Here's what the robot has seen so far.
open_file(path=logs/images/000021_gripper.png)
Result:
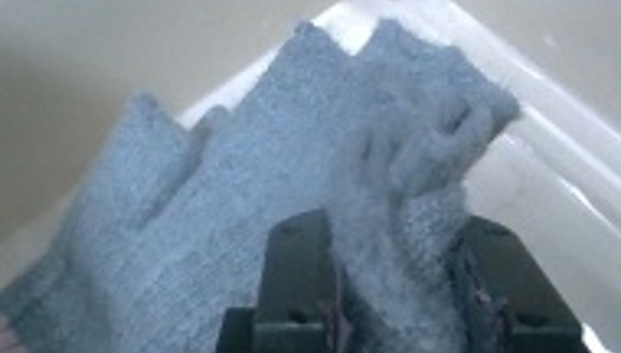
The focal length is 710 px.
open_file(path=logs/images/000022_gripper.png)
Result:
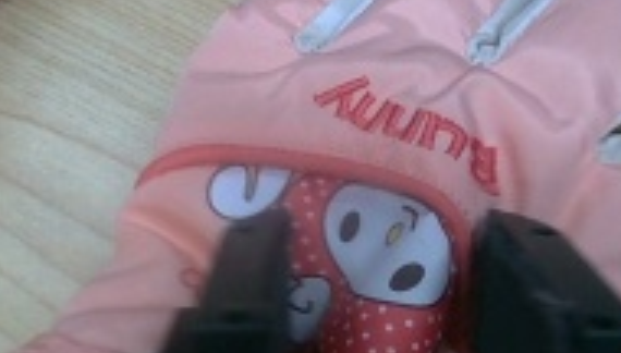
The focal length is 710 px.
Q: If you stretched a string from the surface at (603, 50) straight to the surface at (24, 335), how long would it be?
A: 4.4 in.
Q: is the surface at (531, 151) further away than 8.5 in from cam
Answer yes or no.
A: No.
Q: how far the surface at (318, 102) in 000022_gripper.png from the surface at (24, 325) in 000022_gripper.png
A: 2.6 in.
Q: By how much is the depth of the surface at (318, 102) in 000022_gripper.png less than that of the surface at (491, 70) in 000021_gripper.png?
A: 4.6 in.
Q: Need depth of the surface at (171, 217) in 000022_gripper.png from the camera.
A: 4.3 in.
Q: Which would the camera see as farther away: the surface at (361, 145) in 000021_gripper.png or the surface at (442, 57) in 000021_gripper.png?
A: The surface at (442, 57) in 000021_gripper.png.
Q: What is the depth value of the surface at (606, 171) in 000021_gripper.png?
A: 8.1 in.
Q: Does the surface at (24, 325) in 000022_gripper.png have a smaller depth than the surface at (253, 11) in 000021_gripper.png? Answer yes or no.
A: Yes.
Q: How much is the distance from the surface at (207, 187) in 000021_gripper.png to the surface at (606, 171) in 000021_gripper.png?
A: 5.1 in.
